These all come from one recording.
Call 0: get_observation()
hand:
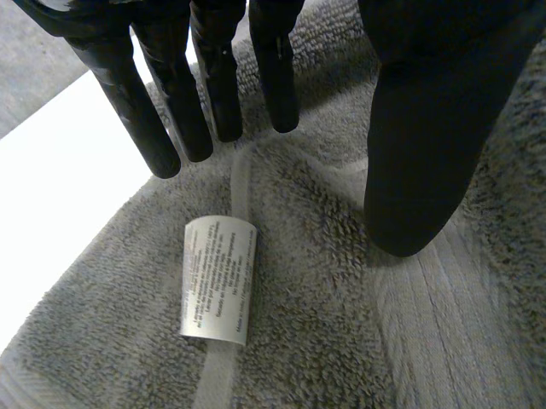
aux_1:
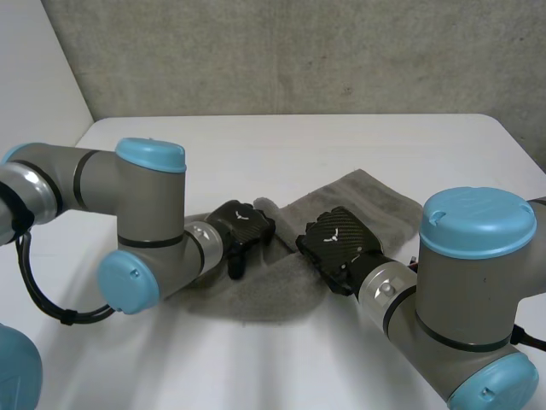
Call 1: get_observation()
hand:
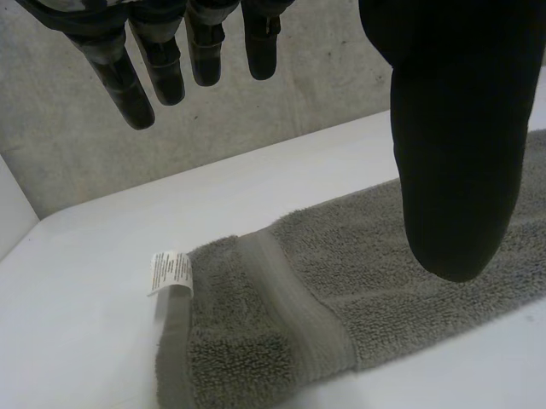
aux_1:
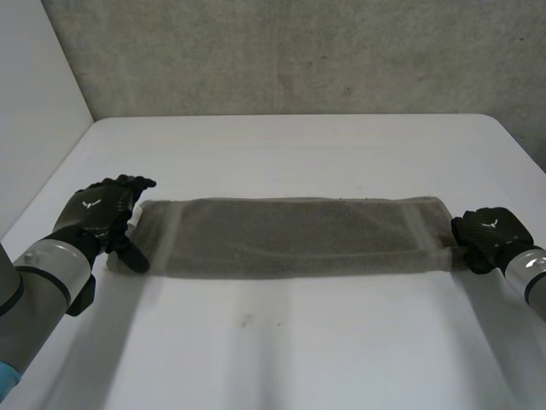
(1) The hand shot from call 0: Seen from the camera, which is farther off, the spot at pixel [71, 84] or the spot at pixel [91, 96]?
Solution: The spot at pixel [71, 84].
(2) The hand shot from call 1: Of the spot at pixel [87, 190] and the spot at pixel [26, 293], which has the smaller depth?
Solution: The spot at pixel [26, 293].
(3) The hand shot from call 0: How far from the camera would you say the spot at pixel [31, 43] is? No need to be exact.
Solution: Approx. 51 cm.
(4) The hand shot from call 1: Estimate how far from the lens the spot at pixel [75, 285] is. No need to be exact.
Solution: Approx. 40 cm.
